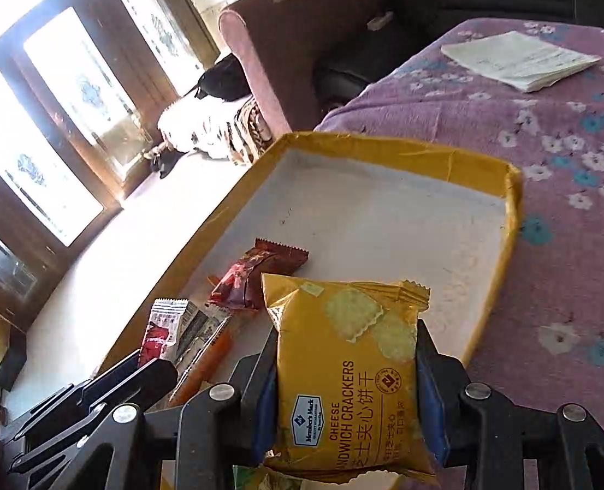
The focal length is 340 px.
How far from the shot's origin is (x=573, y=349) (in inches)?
5.57

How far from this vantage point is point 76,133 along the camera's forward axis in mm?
2171

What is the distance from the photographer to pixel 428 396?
80mm

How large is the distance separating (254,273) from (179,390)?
0.103m

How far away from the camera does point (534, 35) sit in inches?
14.63

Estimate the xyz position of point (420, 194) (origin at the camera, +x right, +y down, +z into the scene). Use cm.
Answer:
(9.4, -4.1, 25.4)

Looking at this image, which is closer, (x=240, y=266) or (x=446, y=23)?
(x=240, y=266)

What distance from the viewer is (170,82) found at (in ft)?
8.811

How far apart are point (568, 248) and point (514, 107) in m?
0.156

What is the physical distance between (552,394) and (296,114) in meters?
1.383

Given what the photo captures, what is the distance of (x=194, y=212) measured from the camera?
1938 millimetres

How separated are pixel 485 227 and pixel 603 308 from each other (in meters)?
0.104

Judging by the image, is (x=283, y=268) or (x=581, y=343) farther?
(x=283, y=268)

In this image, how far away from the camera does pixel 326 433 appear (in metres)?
0.083

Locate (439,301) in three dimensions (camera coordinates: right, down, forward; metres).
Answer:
(0.087, 0.036, 0.198)

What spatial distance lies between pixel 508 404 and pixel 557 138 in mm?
283

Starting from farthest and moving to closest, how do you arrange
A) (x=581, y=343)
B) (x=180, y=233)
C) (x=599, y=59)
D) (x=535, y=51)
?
(x=180, y=233) → (x=535, y=51) → (x=599, y=59) → (x=581, y=343)

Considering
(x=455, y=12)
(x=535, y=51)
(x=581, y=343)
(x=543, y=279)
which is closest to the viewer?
(x=581, y=343)

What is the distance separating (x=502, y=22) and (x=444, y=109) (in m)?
0.374

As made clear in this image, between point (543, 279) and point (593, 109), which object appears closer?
point (543, 279)

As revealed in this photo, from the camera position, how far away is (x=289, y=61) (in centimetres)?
119.9

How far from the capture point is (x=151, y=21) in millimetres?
2311

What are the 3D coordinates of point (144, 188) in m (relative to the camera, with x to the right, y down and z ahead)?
(-1.360, -0.473, 2.642)
